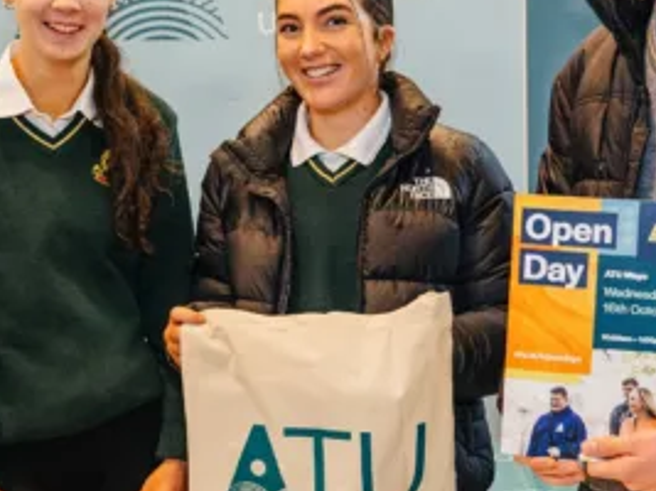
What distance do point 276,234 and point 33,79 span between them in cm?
51

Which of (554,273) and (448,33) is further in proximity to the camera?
(448,33)

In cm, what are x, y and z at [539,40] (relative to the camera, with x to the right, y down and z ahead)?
(54, -53, 327)

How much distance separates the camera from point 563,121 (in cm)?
189

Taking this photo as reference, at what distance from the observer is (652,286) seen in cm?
164

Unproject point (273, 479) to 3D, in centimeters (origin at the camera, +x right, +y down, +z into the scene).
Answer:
(-8, 36, 192)

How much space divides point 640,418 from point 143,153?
92 centimetres

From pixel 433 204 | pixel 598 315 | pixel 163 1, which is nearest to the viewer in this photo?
pixel 598 315

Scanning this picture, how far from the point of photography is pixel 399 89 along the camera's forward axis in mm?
2059

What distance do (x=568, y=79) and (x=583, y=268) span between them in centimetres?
36

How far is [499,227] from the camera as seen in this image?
2.02m

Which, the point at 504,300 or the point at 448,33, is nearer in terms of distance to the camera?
the point at 504,300

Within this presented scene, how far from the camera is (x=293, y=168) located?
2038mm

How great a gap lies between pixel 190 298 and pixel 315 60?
50 centimetres

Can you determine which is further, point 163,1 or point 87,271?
point 163,1

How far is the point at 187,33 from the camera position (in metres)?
3.15

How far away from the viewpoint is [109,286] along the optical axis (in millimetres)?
2115

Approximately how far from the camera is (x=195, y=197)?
130 inches

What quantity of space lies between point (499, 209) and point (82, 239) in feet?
2.26

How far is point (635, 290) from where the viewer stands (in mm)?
1652

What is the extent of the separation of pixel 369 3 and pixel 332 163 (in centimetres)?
26

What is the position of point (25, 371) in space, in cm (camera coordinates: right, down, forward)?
(-50, 21, 205)

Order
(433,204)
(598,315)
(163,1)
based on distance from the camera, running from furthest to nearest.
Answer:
(163,1) > (433,204) > (598,315)
